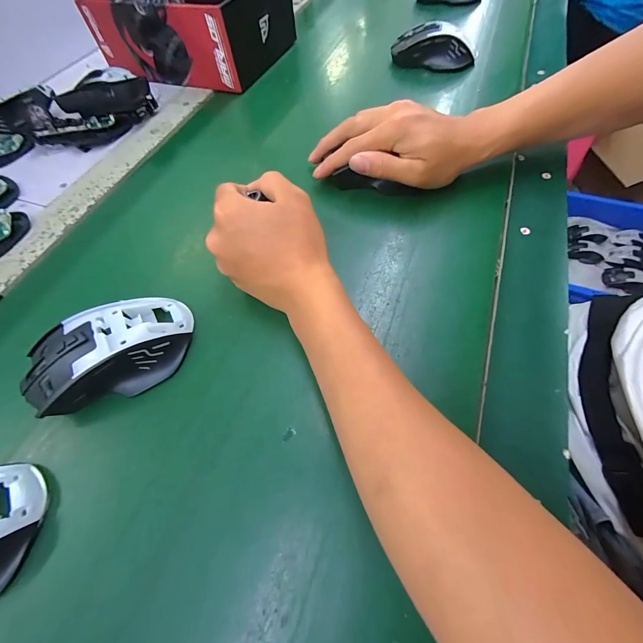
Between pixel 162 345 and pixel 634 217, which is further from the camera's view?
pixel 634 217

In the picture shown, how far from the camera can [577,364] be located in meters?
0.34

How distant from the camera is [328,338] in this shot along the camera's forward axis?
0.18 m

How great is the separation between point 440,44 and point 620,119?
0.26 m

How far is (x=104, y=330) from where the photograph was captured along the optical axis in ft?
0.72

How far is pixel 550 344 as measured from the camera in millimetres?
239

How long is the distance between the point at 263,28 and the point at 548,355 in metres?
0.54

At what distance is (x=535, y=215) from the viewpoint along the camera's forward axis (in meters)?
0.29

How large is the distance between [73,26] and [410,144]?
3.490 ft

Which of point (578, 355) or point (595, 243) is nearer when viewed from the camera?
point (578, 355)

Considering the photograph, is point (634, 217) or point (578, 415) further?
point (634, 217)

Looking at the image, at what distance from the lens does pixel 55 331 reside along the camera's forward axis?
22.4 cm

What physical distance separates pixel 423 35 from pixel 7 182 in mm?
547

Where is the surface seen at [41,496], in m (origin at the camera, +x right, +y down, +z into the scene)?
(-0.171, 0.107, 0.193)

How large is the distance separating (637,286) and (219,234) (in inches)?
43.02

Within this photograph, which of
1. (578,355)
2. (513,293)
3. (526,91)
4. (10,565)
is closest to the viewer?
(10,565)

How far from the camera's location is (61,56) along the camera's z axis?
0.85 meters

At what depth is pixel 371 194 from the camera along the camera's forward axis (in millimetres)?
319

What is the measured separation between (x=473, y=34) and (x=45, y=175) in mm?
1150

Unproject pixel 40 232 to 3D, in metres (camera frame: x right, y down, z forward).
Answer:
(-0.285, -0.090, 0.319)

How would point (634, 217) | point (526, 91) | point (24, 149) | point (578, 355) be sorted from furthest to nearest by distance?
point (634, 217) → point (24, 149) → point (578, 355) → point (526, 91)

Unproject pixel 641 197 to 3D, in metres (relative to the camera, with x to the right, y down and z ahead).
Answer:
(1.027, -0.398, 1.011)

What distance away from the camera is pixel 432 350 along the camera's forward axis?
0.945 feet
